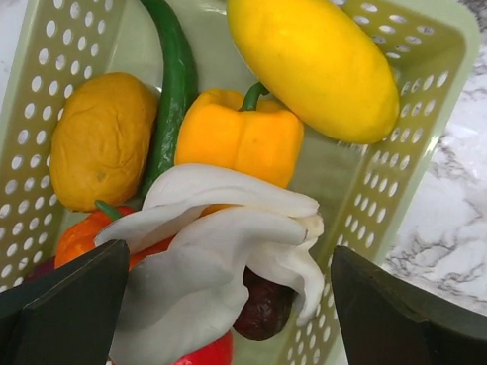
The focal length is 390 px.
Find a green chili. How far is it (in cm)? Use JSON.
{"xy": [171, 63], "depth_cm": 23.9}
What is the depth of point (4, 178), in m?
0.210
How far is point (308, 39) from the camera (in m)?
0.179
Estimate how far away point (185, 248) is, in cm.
15.9
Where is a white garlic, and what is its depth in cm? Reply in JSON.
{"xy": [211, 253], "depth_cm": 16.1}
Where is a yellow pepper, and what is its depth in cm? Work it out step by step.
Location: (241, 138)
Edges: (185, 116), (302, 142)
Size in pixels = √((302 − 185)² + (142 − 116)²) = 120 px
Real size ≈ 6.4 cm
Distance from the camera = focal length × real size ÷ size in pixels = 390 × 6.4 ÷ 120 = 20.8 cm
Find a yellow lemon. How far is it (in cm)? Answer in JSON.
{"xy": [315, 53], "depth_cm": 18.2}
